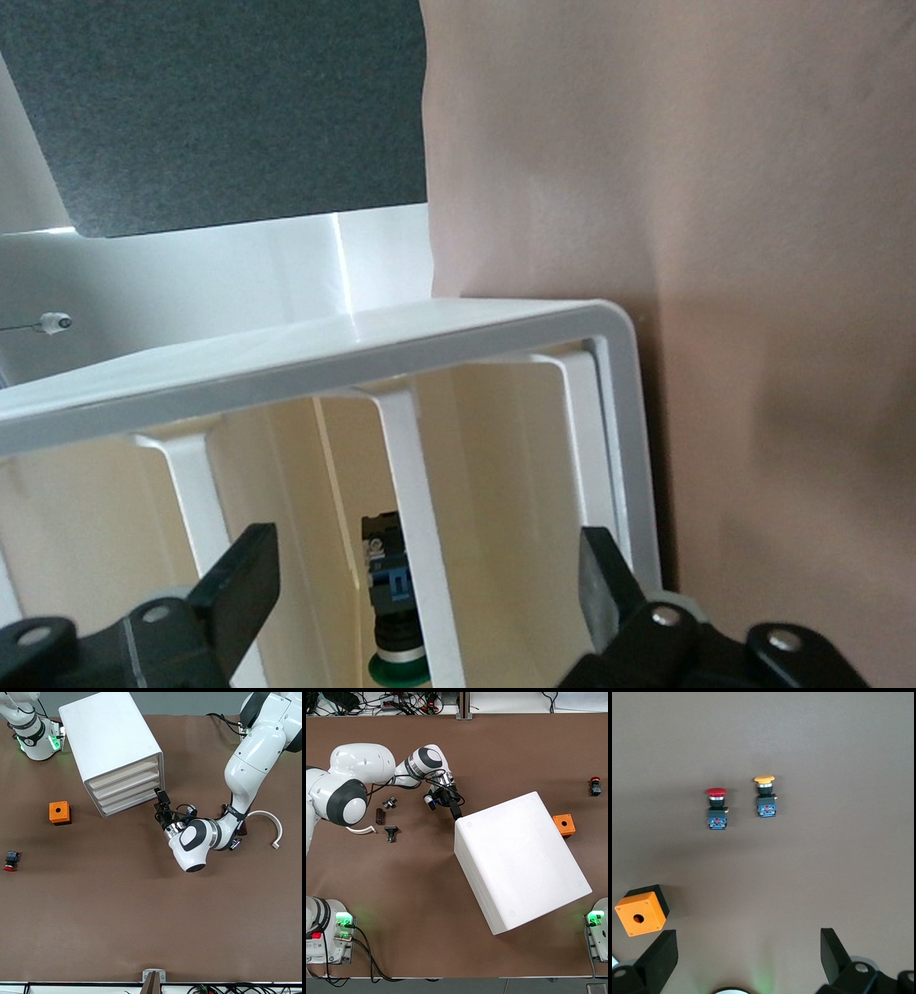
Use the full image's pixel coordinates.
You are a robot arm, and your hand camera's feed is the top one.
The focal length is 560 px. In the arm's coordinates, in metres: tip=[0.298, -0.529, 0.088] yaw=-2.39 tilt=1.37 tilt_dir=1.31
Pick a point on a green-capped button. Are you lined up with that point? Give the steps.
Green-capped button: at (388, 602)
Spot straight below the gripper: (708, 494)
Error right in the image ≈ -0.052 m
Error up in the image ≈ -0.107 m
Image right, in the arm's axes = (cos(yaw), sin(yaw)) = (cos(-2.39), sin(-2.39)) = (-0.731, -0.683)
Image up, in the arm's axes = (-sin(yaw), cos(yaw)) = (0.683, -0.731)
Move = error right × image right + error up × image up = -0.052 × (-0.731, -0.683) + (-0.107) × (0.683, -0.731) = (-0.035, 0.114) m
New position = tip + move = (0.298, -0.529) + (-0.035, 0.114) = (0.263, -0.415) m
Length of the move = √((-0.035)² + 0.114²) = 0.119 m
Lined up (within 0.02 m)? 0.119 ≥ 0.02, so no
